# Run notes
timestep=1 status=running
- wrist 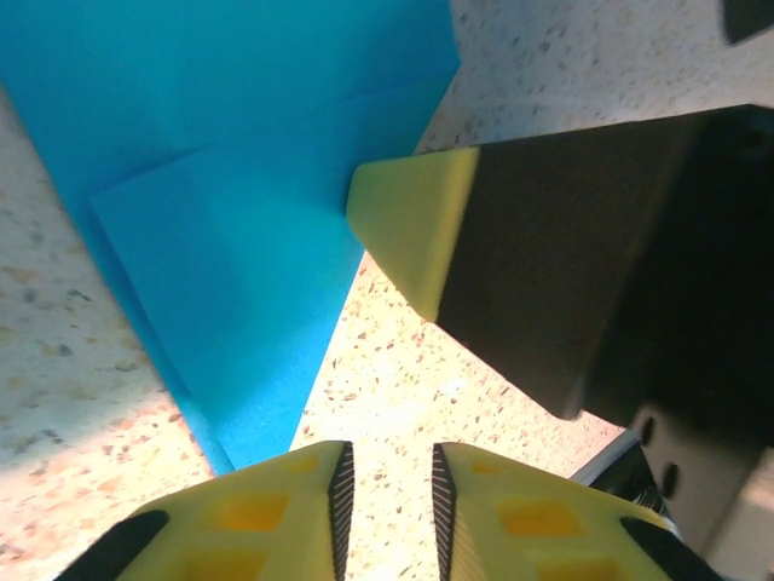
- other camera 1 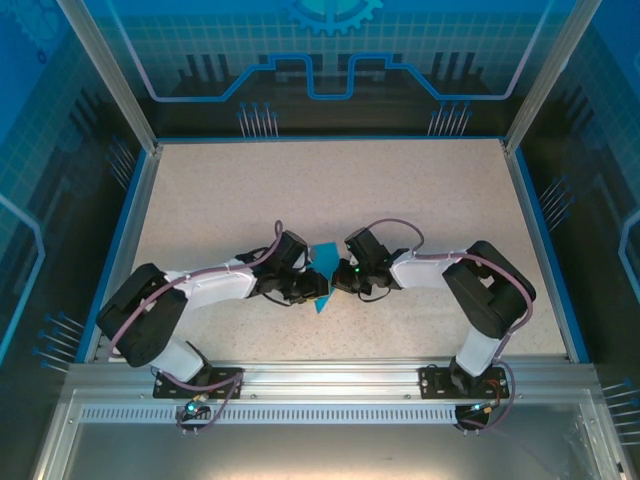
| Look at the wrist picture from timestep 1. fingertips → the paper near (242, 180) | 66 mm. |
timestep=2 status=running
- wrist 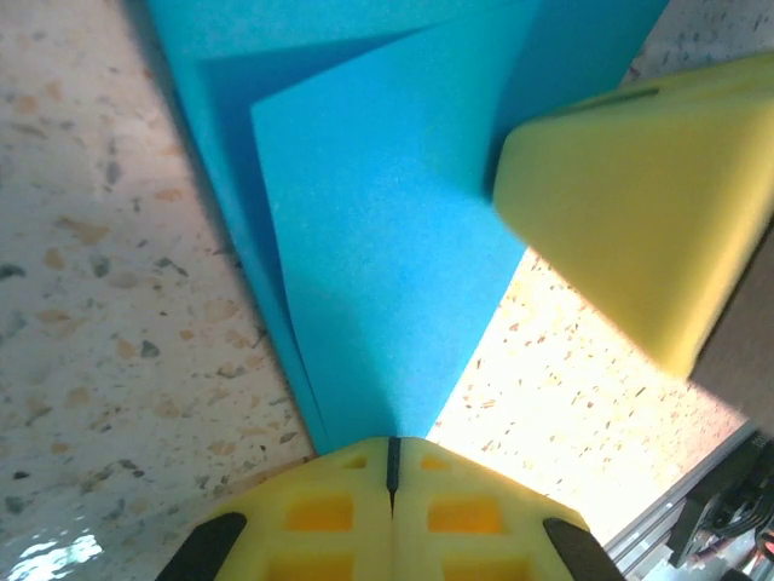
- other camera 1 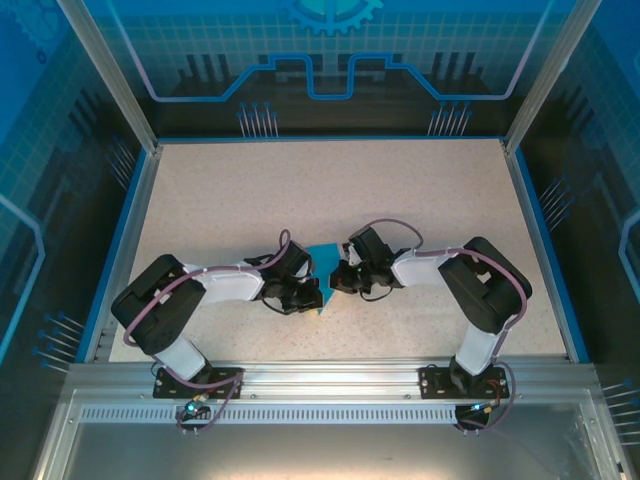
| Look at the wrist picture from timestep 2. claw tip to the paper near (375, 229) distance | 49 mm. |
